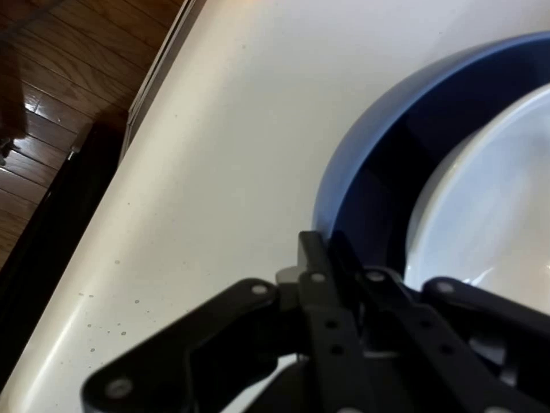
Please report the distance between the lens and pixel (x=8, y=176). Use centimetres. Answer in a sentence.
The scene depth at pixel (x=8, y=176) is 109.8 centimetres.
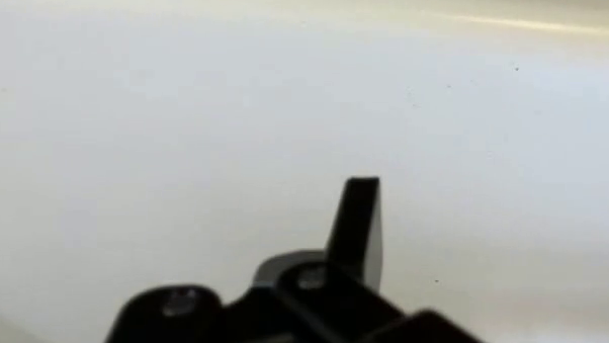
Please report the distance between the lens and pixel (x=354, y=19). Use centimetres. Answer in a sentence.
The scene depth at pixel (x=354, y=19) is 37.6 centimetres.
